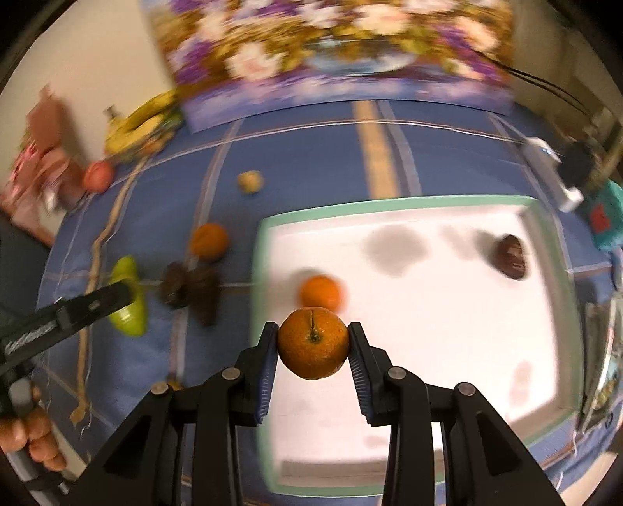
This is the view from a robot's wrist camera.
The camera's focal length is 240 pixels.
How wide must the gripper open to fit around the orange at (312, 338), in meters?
Approximately 0.033 m.

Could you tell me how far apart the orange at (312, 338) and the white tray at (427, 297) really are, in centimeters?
It comes to 12.2 cm.

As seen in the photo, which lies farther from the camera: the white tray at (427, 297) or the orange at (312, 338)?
Looks like the white tray.

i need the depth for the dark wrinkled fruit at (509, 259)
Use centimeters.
That's 15.3 cm.

